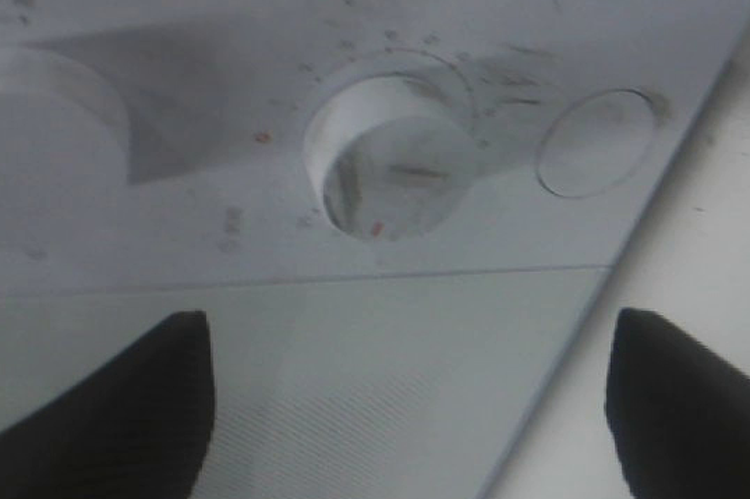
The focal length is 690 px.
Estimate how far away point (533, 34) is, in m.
0.162
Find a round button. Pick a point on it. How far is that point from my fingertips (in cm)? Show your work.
Where the fingertips would meet: pixel (408, 361), depth ≈ 12.0 cm
Round button: pixel (597, 144), depth ≈ 19.0 cm
Forward = object depth − fingertip depth = 19.0 − 12.0 = 7.0 cm
Right of the fingertips ≈ 5.2 cm
Down from the fingertips ≈ -4.1 cm
Total distance = √(forward² + right² + down²) = √(7.0² + 5.2² + (-4.1)²) = 9.6 cm
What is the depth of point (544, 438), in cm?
28.6
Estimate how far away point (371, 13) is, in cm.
14.7
